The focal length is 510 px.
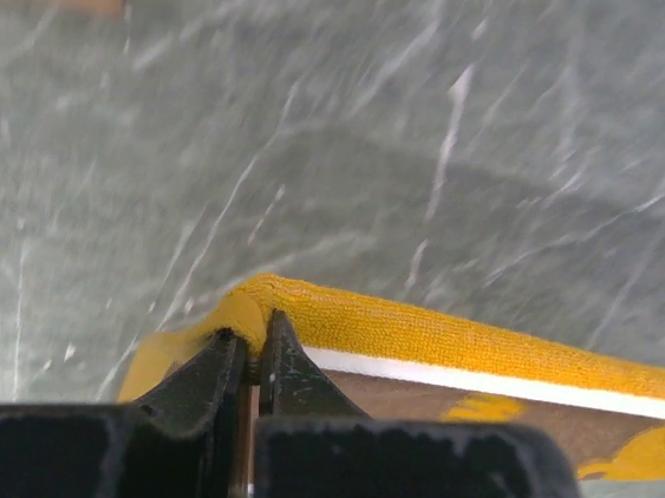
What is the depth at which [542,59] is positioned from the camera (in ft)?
1.16

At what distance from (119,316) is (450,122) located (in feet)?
0.76

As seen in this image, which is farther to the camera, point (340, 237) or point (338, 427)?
point (340, 237)

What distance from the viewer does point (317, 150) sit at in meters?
0.30

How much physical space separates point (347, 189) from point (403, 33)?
0.323ft

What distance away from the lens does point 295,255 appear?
0.990ft

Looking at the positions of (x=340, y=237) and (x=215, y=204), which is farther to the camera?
(x=340, y=237)

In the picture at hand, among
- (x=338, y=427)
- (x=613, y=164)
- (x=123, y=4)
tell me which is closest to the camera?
(x=338, y=427)

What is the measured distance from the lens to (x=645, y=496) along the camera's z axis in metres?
0.46

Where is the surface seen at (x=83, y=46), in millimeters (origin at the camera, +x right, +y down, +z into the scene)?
(-124, -101, 243)

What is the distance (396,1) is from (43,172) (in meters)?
0.22

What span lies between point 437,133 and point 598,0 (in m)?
0.15

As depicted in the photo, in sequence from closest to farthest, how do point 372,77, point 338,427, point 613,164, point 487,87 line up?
point 338,427 → point 372,77 → point 487,87 → point 613,164

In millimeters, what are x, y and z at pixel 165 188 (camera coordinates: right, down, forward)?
(-90, -33, 268)

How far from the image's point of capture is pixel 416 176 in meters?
0.33

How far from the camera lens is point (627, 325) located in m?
0.42

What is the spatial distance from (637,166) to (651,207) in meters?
0.04

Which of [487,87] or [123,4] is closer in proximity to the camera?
[123,4]

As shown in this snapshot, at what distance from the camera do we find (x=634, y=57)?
0.39 metres

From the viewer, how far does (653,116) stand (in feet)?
1.31

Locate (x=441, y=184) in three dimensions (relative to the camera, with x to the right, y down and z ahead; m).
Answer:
(0.068, -0.041, 0.335)

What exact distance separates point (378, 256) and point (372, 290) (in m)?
0.02

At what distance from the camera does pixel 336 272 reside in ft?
1.03
